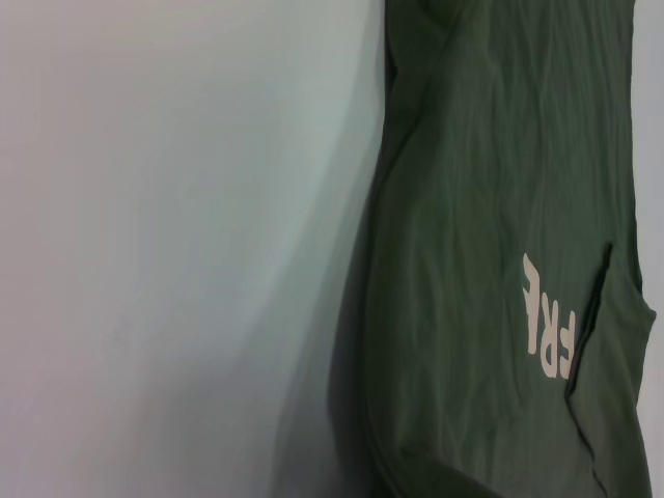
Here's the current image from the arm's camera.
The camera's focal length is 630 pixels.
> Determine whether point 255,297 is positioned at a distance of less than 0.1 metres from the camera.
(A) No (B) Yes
A
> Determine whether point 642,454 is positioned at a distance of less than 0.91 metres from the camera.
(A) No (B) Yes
B
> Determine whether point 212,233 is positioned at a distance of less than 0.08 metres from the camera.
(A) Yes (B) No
B
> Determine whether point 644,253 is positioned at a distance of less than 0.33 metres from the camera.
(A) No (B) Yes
A
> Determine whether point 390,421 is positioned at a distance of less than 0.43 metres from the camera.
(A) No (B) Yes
B
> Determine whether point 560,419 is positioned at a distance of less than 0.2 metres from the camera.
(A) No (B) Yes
A
